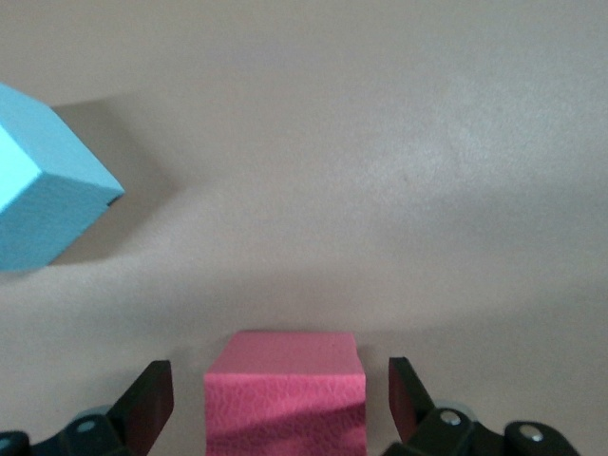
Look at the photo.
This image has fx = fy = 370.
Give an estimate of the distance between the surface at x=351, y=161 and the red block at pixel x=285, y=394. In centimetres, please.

11.2 cm

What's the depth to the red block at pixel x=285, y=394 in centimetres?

12.5 cm

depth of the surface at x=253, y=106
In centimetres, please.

18.7 cm

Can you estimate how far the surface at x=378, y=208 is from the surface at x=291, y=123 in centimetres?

6.2 cm

